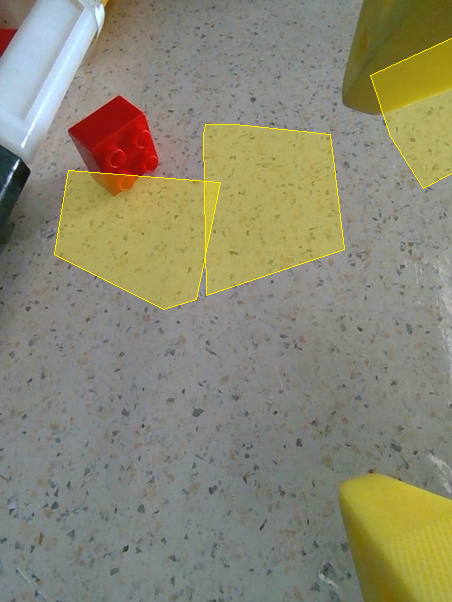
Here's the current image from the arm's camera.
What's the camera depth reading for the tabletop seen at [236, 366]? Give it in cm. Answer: 14.9
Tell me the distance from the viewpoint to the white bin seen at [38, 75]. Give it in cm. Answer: 17.6
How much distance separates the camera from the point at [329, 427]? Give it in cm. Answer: 13.7
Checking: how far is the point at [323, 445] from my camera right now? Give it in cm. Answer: 13.5
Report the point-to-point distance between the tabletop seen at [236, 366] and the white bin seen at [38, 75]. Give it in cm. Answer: 16.9
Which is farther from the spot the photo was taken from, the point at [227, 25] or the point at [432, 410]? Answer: point at [227, 25]
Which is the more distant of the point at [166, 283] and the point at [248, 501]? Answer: point at [166, 283]
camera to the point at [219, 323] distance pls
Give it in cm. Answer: 15.7
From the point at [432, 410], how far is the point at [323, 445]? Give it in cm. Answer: 4.3
